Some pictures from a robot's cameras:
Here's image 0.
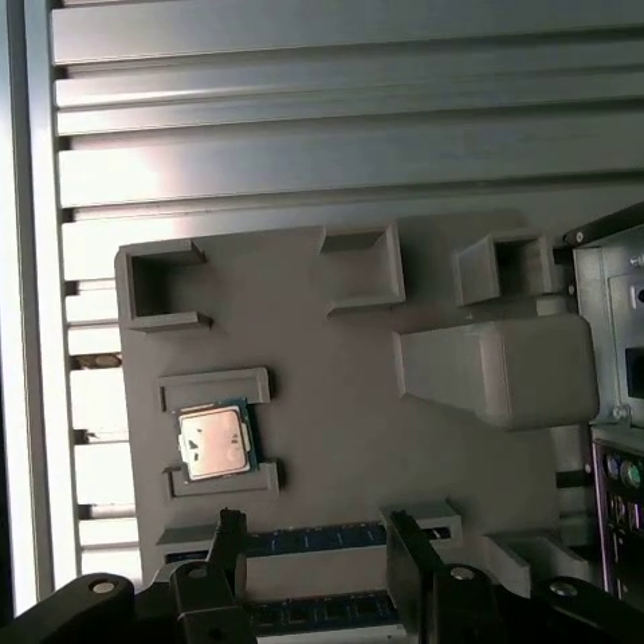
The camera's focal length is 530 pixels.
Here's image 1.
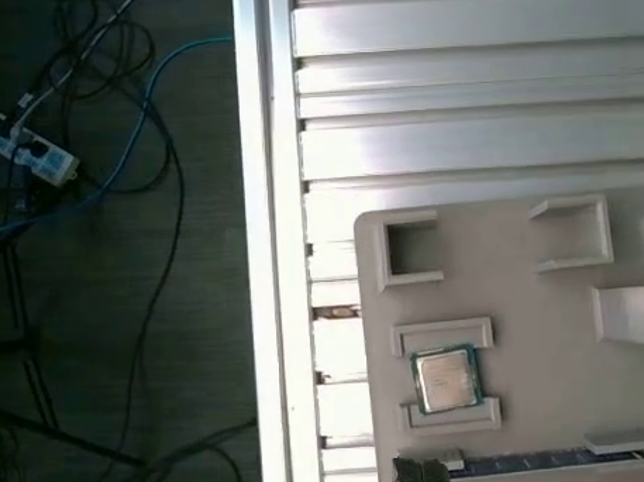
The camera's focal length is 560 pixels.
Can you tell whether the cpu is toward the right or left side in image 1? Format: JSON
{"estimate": "right"}

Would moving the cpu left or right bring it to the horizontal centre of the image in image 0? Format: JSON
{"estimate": "right"}

